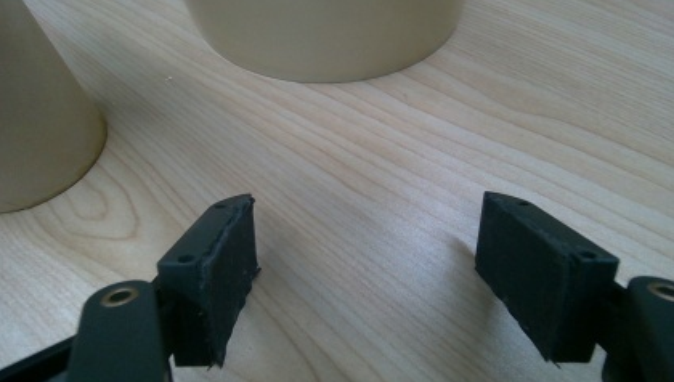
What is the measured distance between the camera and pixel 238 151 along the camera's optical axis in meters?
0.126

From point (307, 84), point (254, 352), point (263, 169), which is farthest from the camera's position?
point (307, 84)

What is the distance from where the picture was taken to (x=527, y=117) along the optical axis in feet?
0.438

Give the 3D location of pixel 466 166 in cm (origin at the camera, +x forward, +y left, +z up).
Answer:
(12.3, -4.6, 0.9)

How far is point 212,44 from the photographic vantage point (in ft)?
0.495

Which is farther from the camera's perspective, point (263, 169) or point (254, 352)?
point (263, 169)

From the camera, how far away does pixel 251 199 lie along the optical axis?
3.55 inches

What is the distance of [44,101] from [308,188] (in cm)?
8.3

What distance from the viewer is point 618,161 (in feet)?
0.405

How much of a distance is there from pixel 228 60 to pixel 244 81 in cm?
1.5

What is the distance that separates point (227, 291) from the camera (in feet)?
0.235

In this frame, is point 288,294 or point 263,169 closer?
point 288,294

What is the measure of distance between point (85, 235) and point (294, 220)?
0.218 ft

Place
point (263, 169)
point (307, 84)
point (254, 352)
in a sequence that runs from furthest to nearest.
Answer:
point (307, 84), point (263, 169), point (254, 352)

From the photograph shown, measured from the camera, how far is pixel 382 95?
139 mm

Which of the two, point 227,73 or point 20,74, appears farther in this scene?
point 227,73

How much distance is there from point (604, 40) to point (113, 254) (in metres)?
0.214

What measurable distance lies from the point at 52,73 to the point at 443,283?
13.3 cm

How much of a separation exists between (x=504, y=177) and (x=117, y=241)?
129 millimetres

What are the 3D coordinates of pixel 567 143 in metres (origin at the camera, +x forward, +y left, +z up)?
(0.127, -0.085, 0.017)

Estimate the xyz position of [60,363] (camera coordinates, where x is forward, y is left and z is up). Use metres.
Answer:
(0.055, 0.044, -0.028)

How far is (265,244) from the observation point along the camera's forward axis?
0.354 feet

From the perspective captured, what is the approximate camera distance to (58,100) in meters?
0.106
